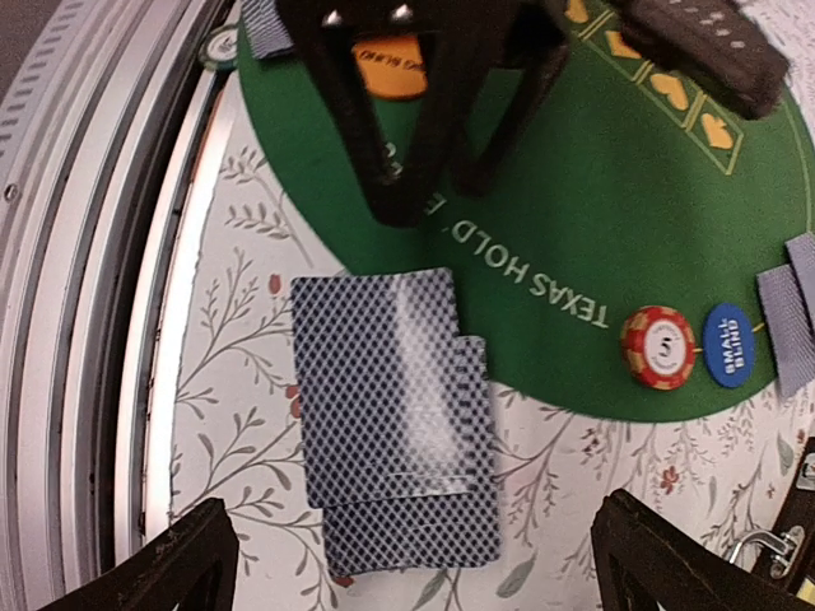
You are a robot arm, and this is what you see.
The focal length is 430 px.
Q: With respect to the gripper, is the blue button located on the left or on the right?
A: right
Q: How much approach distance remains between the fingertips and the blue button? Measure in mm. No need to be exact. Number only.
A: 107
